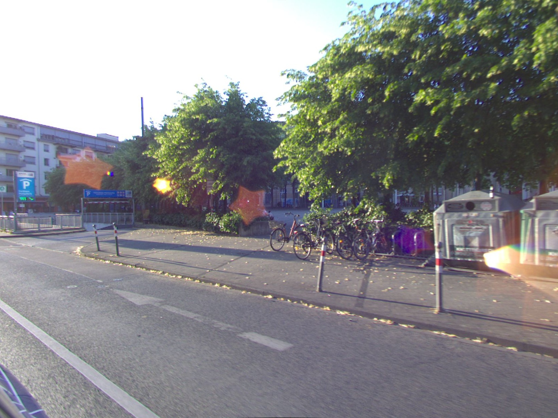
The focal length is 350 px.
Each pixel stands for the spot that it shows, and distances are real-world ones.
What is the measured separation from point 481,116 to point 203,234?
13.2 metres

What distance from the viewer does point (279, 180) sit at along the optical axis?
56.7 feet

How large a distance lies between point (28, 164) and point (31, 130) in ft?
22.0

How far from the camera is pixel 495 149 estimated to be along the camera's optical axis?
28.5 feet

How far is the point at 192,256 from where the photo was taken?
10.5 meters

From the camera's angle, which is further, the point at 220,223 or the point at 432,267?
the point at 220,223

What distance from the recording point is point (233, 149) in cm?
1689

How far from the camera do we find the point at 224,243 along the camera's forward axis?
13582 millimetres

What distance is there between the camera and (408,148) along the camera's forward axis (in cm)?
925

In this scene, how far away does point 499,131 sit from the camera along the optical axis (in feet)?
27.5

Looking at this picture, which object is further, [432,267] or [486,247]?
[432,267]

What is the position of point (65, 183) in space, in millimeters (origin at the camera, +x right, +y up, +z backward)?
(-27051, 3179, -44516)

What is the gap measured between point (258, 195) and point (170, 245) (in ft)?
16.5

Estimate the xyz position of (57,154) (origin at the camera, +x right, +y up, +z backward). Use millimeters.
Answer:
(-46657, 11180, -73713)

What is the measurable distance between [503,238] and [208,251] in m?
8.26

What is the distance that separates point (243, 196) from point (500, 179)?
10.5 m

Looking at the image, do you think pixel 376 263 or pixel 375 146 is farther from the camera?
pixel 375 146

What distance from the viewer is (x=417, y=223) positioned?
9.26 metres

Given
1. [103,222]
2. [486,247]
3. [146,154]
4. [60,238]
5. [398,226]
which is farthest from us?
[103,222]

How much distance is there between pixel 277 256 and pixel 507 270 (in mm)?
5503

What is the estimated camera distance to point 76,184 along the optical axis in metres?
43.0

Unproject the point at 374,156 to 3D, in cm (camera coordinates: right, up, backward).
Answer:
(284, 153, -1033)

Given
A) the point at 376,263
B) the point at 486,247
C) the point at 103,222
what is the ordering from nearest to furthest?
the point at 486,247, the point at 376,263, the point at 103,222
